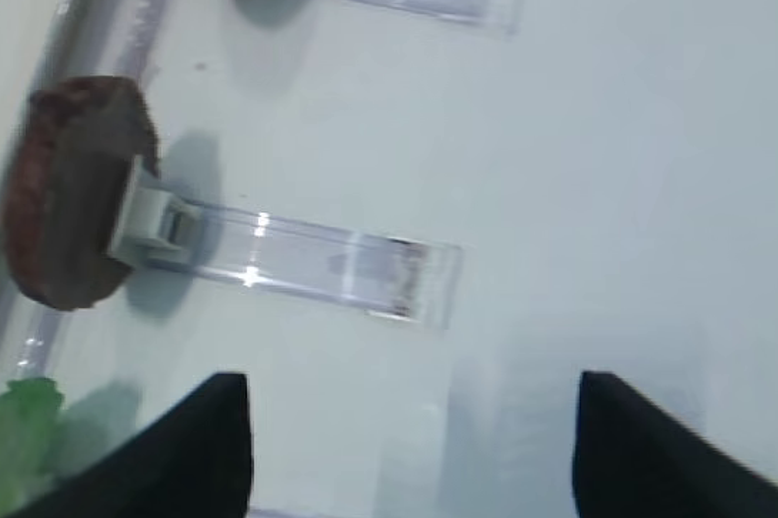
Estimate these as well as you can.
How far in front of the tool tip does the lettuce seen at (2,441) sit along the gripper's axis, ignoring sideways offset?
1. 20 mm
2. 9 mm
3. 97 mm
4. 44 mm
3
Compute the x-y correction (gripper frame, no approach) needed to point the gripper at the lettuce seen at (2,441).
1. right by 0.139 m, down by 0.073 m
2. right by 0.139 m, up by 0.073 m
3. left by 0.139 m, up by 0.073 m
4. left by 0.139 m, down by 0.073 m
4
